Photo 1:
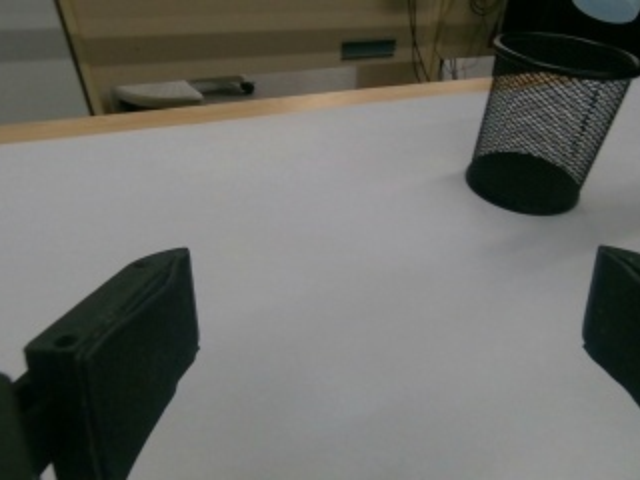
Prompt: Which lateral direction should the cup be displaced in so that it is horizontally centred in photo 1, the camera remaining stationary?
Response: left

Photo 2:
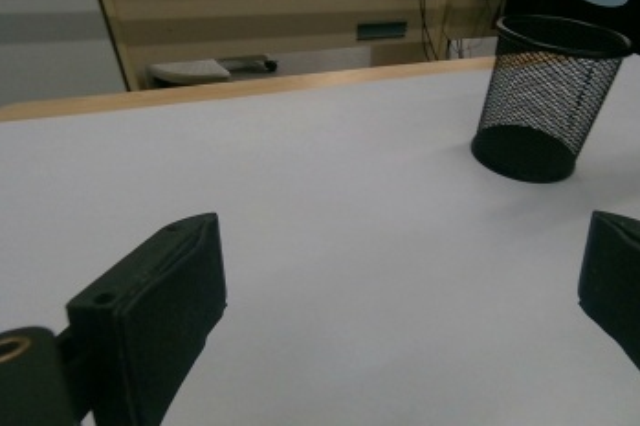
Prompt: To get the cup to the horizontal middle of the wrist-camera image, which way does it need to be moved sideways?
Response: left

